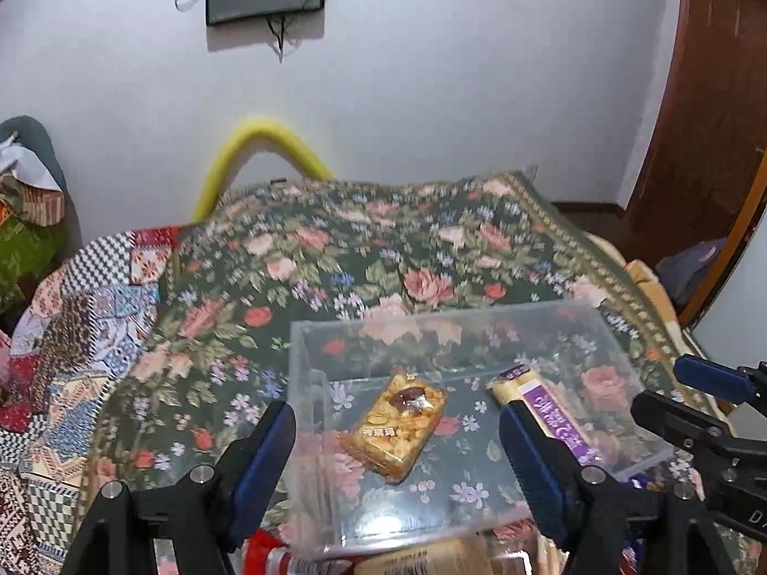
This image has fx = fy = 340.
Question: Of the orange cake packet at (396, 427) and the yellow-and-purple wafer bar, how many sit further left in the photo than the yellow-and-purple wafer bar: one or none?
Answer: One

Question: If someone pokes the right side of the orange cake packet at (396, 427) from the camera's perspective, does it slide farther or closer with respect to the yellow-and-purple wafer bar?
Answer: Farther

